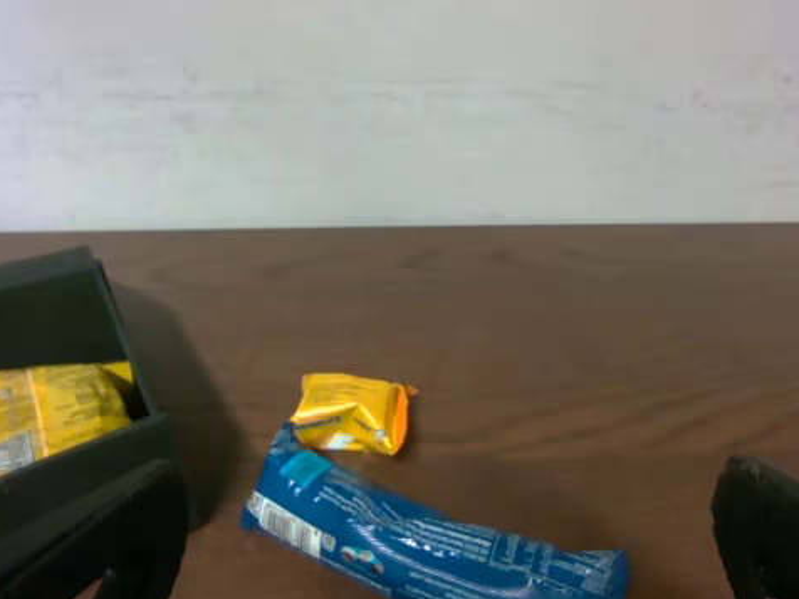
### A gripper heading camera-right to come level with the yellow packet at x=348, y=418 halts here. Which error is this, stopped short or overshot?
overshot

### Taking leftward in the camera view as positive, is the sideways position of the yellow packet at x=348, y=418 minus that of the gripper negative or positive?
positive

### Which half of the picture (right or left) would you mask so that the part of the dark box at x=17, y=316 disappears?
left

